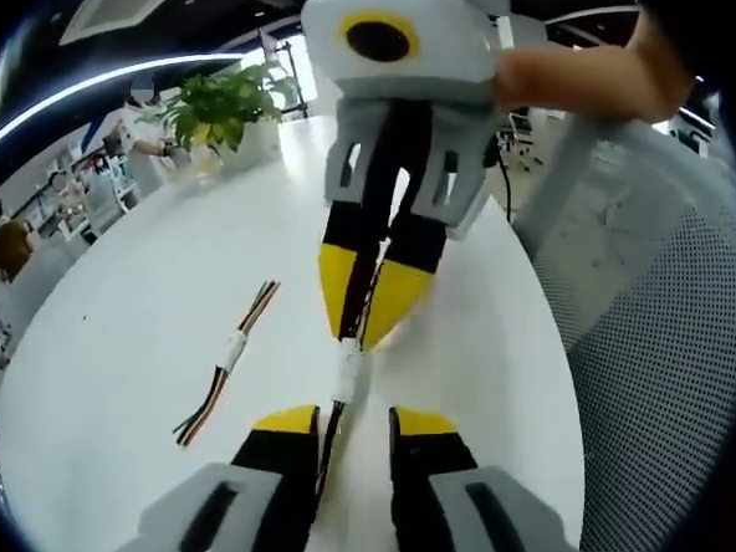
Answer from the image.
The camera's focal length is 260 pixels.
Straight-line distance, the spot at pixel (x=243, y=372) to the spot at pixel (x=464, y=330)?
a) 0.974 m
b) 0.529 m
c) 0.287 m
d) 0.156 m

d

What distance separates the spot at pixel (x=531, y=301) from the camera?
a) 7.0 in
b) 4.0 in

a

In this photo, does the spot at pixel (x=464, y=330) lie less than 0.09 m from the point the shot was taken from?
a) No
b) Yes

a

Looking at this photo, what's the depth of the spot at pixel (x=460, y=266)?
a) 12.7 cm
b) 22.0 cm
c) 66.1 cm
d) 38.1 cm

b

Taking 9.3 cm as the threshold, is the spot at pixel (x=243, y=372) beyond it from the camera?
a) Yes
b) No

a

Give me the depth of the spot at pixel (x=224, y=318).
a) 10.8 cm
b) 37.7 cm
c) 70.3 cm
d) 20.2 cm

d

